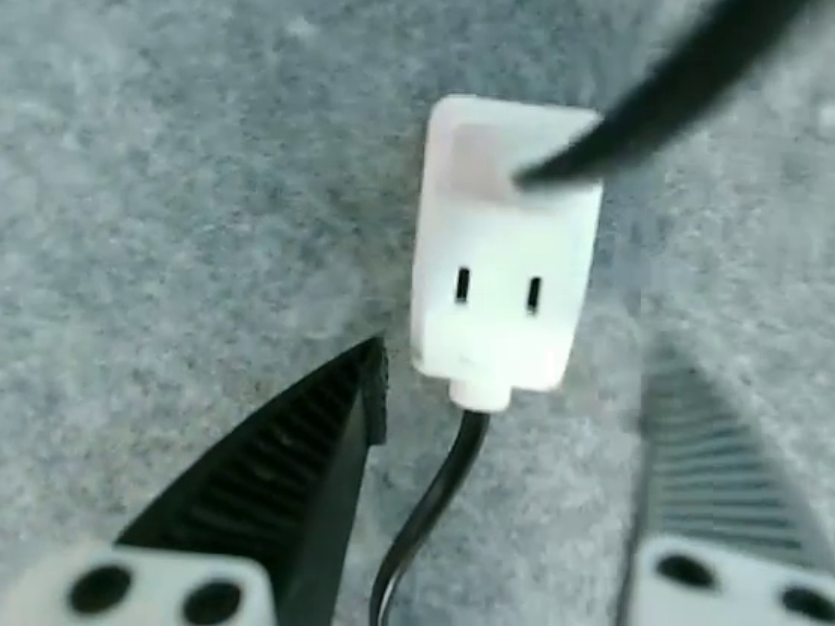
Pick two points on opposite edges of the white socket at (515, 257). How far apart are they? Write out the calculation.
Real size: about 3.1 cm
Edge pixels: (416, 246), (590, 267)
Size in the image = sqrt((590 - 416)^2 + (267 - 246)^2) = 175 px
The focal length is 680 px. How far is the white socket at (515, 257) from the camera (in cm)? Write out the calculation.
Distance from the camera = focal length * real size / size in the image = 680 * 3.1 / 175 = 12.0 cm
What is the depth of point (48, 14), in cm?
16.7
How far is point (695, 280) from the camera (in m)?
0.142
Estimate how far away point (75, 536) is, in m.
0.192
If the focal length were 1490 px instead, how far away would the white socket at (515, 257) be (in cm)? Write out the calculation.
Distance from the camera = focal length * real size / size in the image = 1490 * 3.1 / 175 = 26.4 cm
